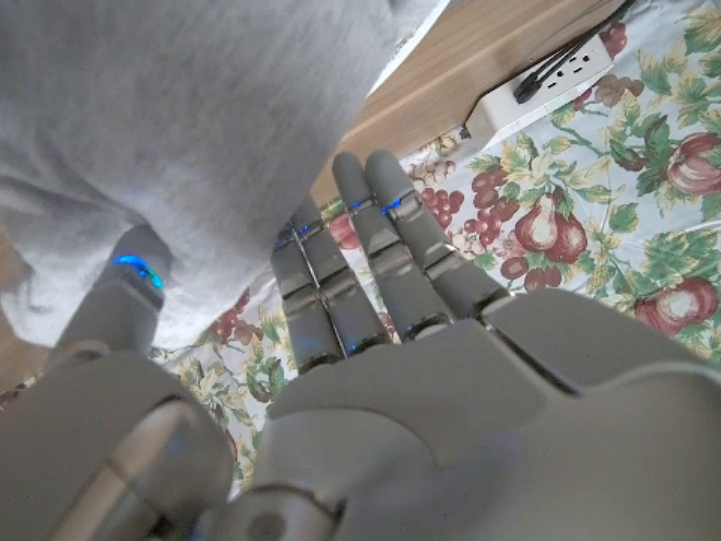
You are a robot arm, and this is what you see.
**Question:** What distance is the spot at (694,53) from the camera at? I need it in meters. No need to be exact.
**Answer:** About 0.47m from the camera.

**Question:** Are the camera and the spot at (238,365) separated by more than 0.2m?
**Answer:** Yes

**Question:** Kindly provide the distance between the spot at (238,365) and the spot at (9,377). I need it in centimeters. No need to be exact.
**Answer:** I get 35cm.

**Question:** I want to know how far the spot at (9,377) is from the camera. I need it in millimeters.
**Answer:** Approximately 449mm.

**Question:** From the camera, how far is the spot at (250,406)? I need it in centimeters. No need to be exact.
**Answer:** It's roughly 48cm from the lens.

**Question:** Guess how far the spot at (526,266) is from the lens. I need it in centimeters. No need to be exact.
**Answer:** 49cm from the camera.

